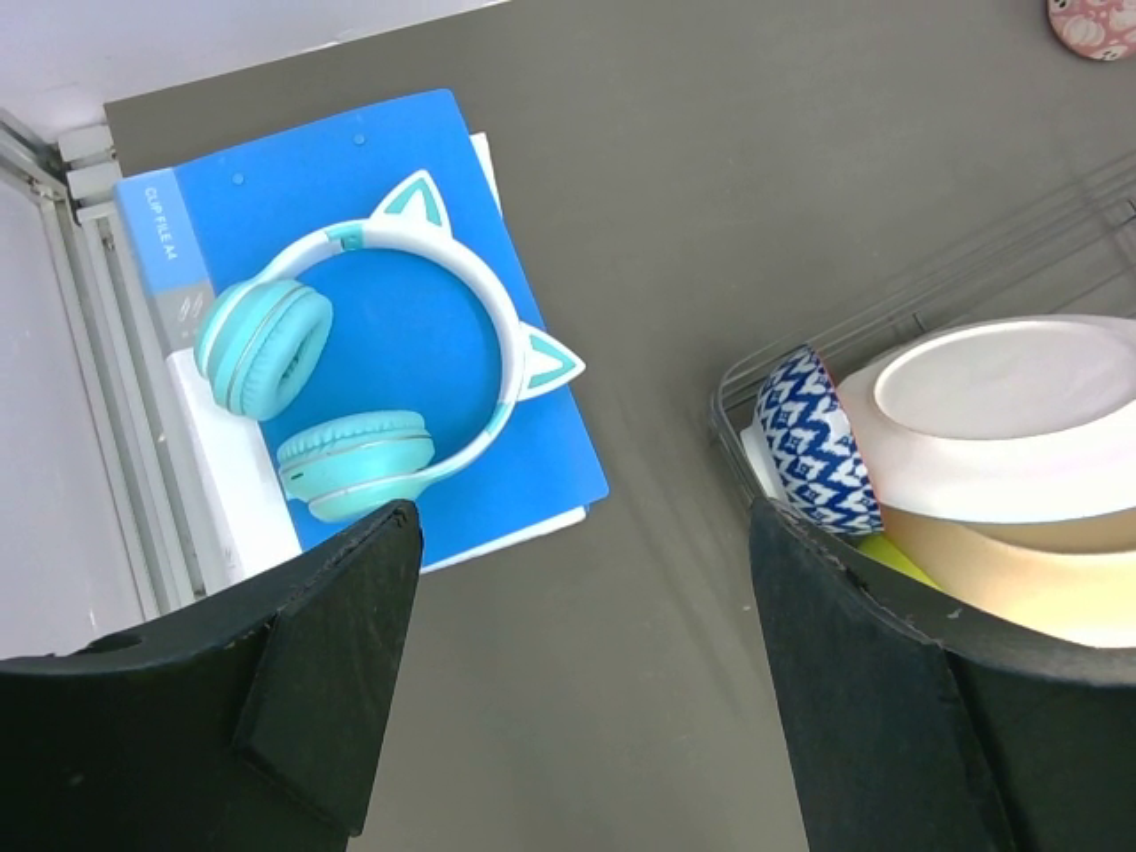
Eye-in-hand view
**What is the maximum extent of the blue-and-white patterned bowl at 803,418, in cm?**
Around 10.1 cm long.

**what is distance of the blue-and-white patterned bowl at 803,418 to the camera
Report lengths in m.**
Approximately 0.367 m.

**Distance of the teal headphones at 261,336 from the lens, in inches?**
It's roughly 15.2 in from the lens.

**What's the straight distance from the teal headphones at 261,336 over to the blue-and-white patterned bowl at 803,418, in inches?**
Approximately 11.8 in.

